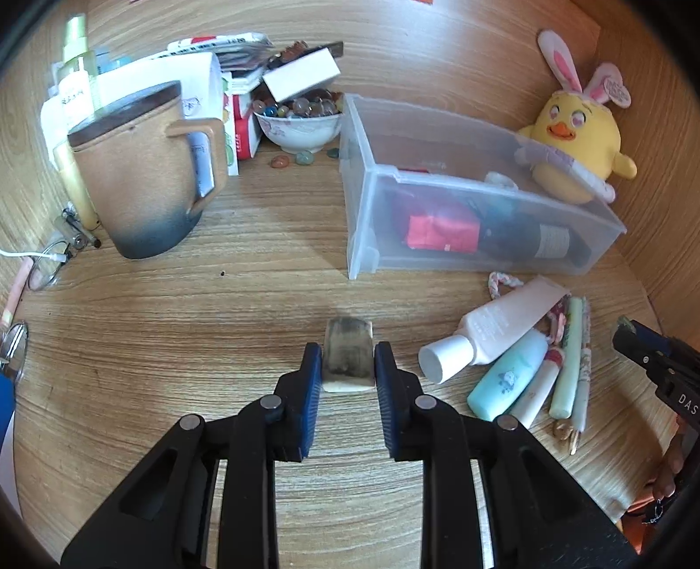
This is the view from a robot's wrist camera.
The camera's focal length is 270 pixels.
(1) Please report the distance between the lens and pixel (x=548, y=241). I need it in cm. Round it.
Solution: 16 centimetres
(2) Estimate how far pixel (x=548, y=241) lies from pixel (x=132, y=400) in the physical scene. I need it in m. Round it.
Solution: 0.29 metres
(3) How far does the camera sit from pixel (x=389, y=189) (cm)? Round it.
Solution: 12 centimetres
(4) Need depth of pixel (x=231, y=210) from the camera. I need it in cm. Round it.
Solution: 21 centimetres
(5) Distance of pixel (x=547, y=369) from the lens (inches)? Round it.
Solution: 5 inches
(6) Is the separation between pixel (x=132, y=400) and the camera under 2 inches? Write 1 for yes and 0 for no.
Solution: 0
